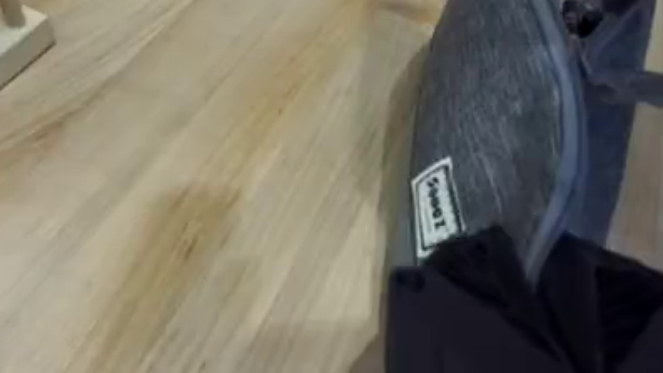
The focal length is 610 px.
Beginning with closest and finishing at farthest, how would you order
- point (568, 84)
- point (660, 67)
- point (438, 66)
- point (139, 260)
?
point (568, 84), point (139, 260), point (438, 66), point (660, 67)

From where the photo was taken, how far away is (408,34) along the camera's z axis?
0.36 metres

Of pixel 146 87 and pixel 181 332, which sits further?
pixel 146 87

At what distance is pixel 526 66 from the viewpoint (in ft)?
0.73

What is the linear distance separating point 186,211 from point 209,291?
0.04m

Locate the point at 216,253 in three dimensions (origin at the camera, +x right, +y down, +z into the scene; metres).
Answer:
(-0.046, 0.027, 0.251)

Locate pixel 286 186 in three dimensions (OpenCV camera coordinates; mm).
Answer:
(-20, 0, 277)

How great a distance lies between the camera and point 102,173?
0.879 ft

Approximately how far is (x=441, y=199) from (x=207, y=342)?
102mm

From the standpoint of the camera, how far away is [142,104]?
0.29m

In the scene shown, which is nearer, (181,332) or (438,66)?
(181,332)

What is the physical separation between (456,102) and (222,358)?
132 millimetres

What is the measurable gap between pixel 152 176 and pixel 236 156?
0.04 meters

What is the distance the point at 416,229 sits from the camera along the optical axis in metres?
0.23

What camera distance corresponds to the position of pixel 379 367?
0.23m

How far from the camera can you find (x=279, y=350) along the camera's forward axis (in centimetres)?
22.9

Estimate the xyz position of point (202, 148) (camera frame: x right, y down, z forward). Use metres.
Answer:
(-0.058, -0.017, 0.284)

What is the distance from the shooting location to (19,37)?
11.38 inches

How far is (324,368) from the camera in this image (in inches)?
8.91

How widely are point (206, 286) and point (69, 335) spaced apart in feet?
0.16

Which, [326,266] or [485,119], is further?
[326,266]

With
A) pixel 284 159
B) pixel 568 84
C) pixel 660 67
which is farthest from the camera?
pixel 660 67

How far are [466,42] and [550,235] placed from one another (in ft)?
0.31
